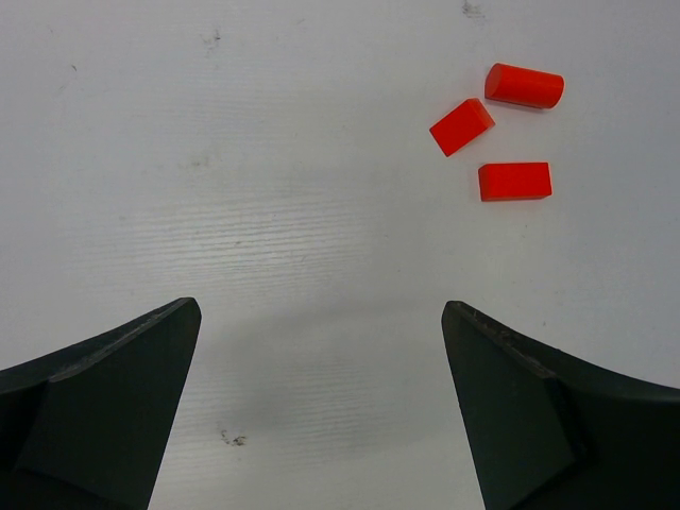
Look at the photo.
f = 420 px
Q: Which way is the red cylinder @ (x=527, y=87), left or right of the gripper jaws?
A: right
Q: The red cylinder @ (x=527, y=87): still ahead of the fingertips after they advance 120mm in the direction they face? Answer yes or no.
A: yes
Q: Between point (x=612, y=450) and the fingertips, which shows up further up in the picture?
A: the fingertips
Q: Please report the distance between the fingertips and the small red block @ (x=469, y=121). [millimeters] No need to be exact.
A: 210mm
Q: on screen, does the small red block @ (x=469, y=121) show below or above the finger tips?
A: above
